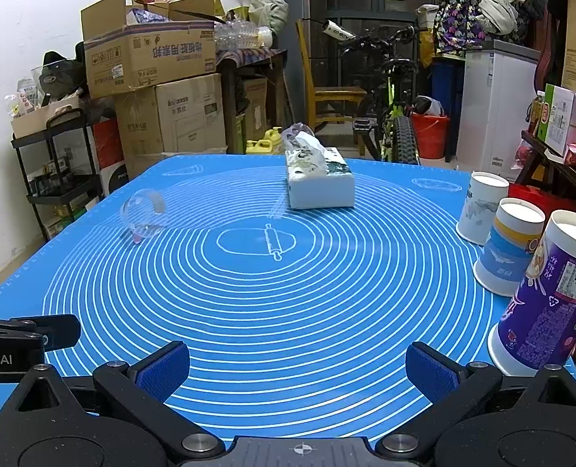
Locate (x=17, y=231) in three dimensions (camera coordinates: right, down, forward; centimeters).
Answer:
(-116.9, -4.5, 112.7)

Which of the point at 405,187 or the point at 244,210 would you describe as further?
the point at 405,187

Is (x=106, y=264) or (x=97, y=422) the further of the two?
(x=106, y=264)

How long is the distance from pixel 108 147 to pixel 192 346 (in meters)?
1.209

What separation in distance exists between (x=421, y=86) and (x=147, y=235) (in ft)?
8.496

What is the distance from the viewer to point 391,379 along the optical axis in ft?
0.752

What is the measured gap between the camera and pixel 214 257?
1.267ft

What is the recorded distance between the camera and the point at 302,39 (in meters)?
1.863

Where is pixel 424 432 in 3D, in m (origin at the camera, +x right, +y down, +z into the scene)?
(0.028, 0.040, 0.057)

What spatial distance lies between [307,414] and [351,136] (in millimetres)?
2563

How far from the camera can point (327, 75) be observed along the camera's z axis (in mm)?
2951

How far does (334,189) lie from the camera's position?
0.465 meters

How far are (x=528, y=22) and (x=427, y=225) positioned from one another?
2094 mm

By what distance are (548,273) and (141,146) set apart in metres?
1.285

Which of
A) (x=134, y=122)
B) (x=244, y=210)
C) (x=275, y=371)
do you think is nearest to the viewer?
(x=275, y=371)

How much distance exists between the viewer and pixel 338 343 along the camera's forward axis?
0.873ft

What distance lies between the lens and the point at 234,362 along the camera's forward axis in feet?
0.831

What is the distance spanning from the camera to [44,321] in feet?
0.452

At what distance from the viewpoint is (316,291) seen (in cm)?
32.6

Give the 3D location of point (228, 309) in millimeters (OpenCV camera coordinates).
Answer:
(-55, 70, 309)

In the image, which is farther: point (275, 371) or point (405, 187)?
point (405, 187)

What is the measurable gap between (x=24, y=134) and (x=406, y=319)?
53.92 inches

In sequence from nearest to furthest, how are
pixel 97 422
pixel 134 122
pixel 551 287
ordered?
pixel 97 422 < pixel 551 287 < pixel 134 122
